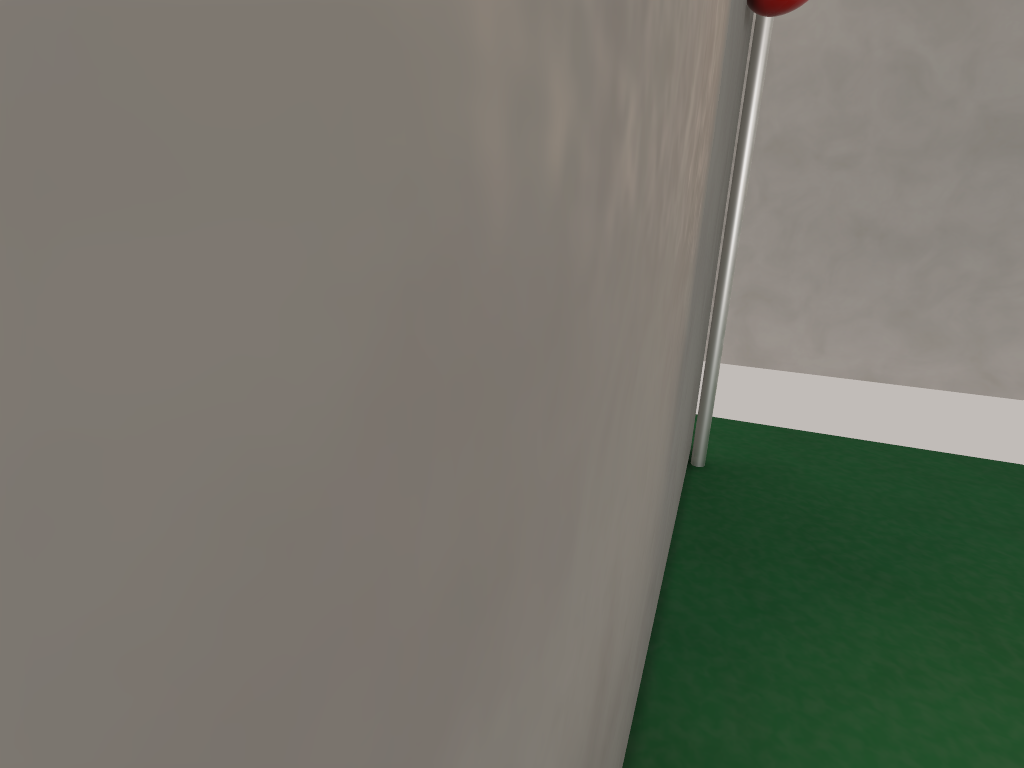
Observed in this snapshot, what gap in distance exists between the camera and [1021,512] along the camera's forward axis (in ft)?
8.230

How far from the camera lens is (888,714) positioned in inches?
56.87

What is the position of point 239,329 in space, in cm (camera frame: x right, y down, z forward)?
(-4.4, -0.9, 8.9)

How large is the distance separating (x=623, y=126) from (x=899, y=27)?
500.6 centimetres

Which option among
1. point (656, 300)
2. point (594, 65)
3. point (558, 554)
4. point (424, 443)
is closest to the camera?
point (424, 443)

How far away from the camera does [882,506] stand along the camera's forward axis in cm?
251.4

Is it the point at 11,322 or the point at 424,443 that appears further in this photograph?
the point at 424,443

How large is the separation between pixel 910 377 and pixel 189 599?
539.3cm

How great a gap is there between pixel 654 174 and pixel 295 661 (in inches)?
17.91

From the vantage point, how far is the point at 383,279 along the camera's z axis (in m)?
0.124

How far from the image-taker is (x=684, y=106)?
59.3 cm

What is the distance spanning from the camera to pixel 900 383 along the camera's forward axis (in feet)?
14.569

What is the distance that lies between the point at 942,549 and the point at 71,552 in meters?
2.838

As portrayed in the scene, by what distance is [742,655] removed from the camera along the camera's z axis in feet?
5.321

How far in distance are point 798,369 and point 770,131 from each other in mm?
1933

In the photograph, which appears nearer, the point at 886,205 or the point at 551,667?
the point at 551,667

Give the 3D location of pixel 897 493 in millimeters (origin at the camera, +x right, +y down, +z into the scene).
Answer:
(1845, 524, 2642)

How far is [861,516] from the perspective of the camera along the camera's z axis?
2.421m

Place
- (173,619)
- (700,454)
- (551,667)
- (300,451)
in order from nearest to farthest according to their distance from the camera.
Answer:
1. (173,619)
2. (300,451)
3. (551,667)
4. (700,454)

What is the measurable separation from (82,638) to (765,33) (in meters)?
2.854

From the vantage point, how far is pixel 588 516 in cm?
40.7

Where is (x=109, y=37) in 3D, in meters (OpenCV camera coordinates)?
(-0.048, -0.041, 0.065)

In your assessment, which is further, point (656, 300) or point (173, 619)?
point (656, 300)
